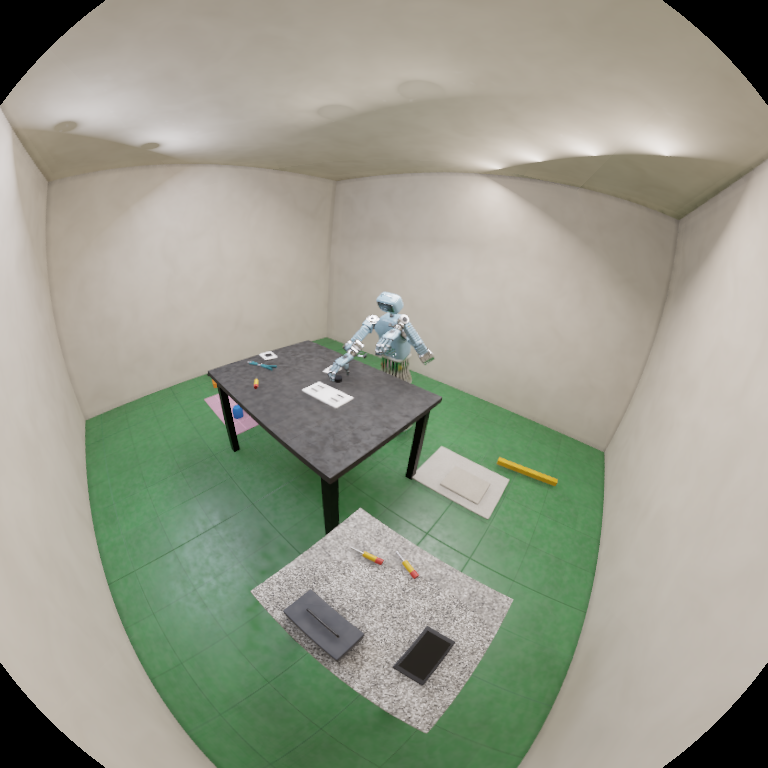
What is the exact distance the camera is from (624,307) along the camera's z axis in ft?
6.793

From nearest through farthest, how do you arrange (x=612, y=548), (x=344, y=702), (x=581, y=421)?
(x=344, y=702)
(x=612, y=548)
(x=581, y=421)

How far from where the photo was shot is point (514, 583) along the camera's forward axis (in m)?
1.358

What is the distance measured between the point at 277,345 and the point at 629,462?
461.8cm

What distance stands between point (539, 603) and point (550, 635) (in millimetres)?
239

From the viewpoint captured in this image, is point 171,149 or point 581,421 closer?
point 171,149

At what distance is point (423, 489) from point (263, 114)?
10.230 feet

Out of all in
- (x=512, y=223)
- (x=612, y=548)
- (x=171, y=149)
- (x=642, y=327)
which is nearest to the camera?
(x=612, y=548)

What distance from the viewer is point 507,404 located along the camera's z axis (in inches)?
128.57

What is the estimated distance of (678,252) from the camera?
142.3 centimetres

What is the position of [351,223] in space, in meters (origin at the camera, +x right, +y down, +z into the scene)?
(-0.489, -2.413, 3.818)

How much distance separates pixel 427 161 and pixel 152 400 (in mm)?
4146

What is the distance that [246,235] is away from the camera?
304.4 cm

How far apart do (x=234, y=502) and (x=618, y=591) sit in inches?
100.12

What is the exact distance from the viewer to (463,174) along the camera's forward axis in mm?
2609

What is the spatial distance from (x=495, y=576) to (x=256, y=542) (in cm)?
152.1

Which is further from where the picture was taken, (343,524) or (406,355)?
(406,355)

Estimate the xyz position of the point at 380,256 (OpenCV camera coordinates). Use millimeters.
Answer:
(-49, -1777, 3718)

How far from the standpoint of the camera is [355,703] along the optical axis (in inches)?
28.24

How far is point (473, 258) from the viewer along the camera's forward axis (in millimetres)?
2950

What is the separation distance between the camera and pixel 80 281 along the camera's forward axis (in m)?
1.589

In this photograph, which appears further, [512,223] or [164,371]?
[164,371]

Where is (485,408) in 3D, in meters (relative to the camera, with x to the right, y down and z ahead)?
(1.214, 0.293, 3.268)
